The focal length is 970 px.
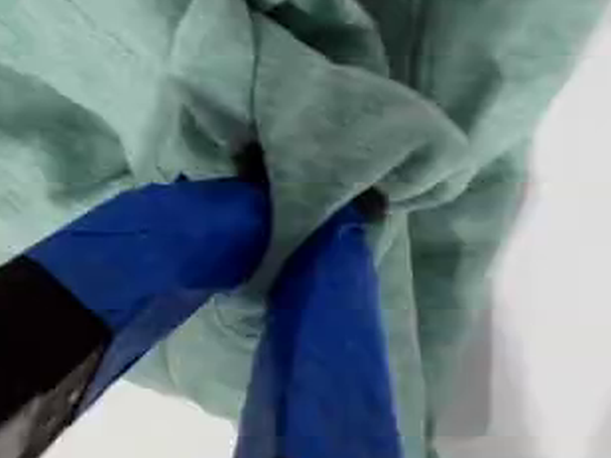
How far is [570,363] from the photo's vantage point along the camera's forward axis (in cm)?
22.3

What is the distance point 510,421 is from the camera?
23.1 centimetres

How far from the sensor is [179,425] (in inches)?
10.82

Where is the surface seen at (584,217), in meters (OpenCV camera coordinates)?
(0.061, -0.003, 0.216)

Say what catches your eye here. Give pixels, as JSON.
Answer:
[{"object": "t-shirt", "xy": [56, 6]}]

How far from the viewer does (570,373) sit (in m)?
0.223

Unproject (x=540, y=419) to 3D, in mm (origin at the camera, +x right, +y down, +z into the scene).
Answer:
(55, 45, 228)

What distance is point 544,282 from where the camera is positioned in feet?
0.729

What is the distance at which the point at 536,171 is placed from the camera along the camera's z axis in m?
0.219

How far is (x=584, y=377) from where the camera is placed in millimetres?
222

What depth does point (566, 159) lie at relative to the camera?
0.216 m
